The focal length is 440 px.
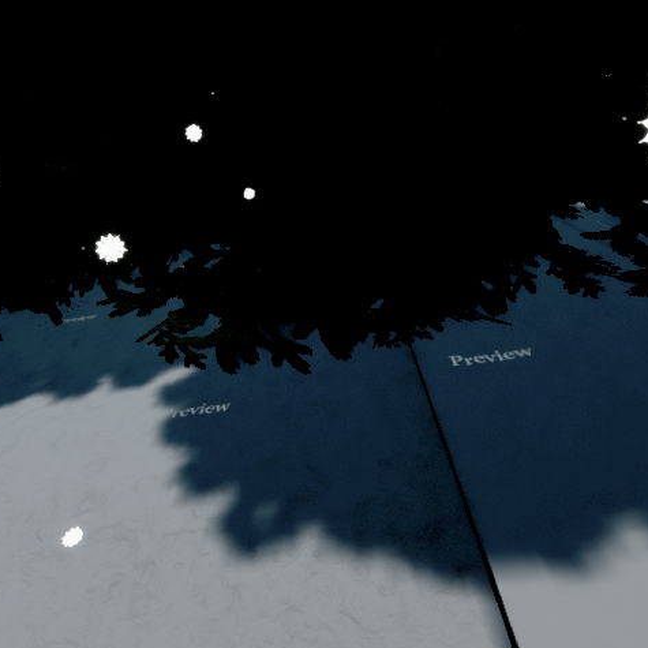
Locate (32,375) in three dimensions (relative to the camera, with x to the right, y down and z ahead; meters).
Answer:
(-3.41, 0.60, 5.00)

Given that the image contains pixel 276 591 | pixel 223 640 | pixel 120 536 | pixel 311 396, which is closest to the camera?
pixel 223 640

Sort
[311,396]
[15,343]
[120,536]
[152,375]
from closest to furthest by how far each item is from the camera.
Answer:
[120,536]
[311,396]
[152,375]
[15,343]

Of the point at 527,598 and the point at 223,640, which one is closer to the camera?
the point at 527,598

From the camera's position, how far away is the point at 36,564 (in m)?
2.77

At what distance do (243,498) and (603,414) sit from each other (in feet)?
7.88

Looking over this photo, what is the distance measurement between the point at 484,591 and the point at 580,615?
0.41 metres

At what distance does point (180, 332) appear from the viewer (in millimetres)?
2150

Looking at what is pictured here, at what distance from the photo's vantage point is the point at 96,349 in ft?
17.5

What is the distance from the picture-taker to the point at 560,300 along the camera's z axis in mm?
4219

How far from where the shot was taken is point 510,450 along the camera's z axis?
278cm

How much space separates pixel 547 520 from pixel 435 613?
2.41 ft

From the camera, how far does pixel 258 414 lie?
12.1 ft

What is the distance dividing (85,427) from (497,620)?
3.49 meters

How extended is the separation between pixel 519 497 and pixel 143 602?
2129 mm

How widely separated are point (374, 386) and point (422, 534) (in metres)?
1.39

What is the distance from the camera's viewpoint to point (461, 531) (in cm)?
253

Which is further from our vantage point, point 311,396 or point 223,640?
point 311,396

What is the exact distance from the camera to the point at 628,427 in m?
2.80

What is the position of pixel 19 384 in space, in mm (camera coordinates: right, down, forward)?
(-3460, 678, 4861)

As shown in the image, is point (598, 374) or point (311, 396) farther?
point (311, 396)

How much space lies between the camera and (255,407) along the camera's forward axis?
380cm

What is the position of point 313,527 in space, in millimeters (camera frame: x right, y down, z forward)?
(-73, 1209, 2687)
